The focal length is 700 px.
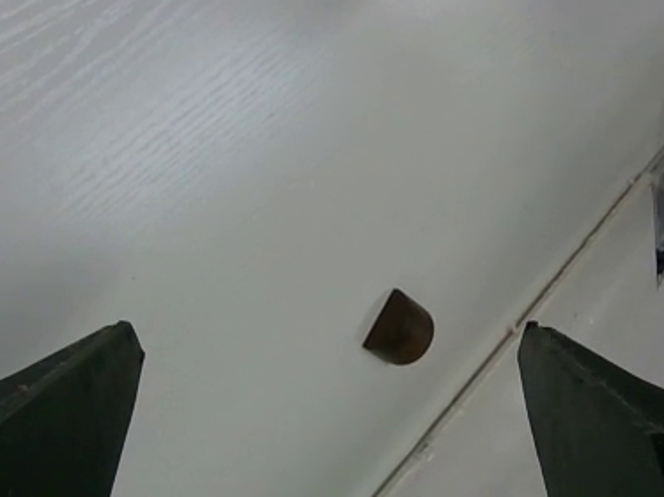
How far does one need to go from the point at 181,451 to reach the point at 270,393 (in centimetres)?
4.8

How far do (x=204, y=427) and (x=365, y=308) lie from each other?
0.10 metres

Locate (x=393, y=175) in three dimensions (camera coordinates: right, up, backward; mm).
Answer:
(30, 35, -337)

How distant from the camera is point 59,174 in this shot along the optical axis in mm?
228

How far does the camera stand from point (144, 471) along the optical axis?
28.5 cm

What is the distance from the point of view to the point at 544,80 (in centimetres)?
40.3

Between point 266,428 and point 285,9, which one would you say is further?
point 266,428

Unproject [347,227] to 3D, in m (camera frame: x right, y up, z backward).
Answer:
(0.008, 0.010, -0.326)

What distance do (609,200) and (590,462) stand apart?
1.436 ft

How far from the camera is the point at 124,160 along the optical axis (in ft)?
0.79

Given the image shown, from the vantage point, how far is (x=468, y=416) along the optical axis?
44.0 centimetres

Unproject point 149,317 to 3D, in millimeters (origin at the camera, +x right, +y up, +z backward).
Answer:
(-69, -26, -266)

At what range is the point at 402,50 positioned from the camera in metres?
0.32

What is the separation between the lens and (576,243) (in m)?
0.49

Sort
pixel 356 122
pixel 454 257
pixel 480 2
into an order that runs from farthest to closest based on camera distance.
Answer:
1. pixel 454 257
2. pixel 480 2
3. pixel 356 122

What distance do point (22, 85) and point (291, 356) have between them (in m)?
0.17

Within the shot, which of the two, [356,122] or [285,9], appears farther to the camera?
[356,122]

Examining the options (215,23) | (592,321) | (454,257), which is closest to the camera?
(215,23)

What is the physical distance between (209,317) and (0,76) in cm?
12.1

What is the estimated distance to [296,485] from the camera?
1.157 ft

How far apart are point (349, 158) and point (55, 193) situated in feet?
0.43

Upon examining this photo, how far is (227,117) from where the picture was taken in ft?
0.87

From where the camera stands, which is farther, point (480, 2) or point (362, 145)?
point (480, 2)
